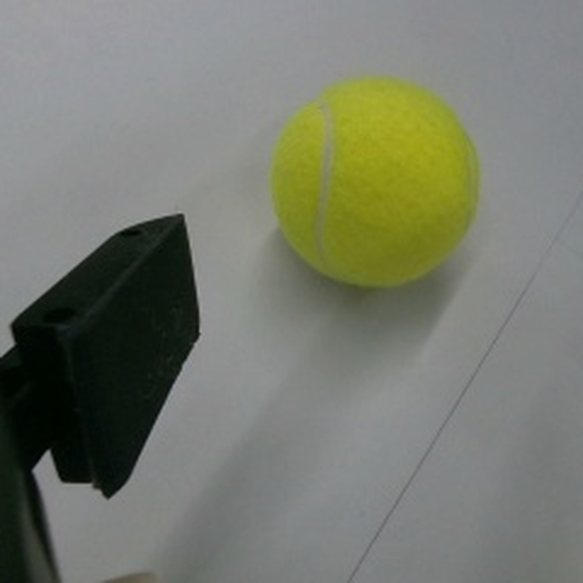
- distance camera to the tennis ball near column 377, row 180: 14.3 cm.
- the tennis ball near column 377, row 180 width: 6.3 cm.
